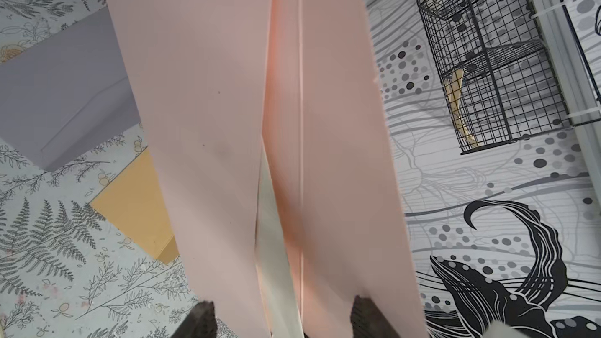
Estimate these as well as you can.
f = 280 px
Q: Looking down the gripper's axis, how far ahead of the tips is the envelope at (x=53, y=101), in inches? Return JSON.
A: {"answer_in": 11.1}
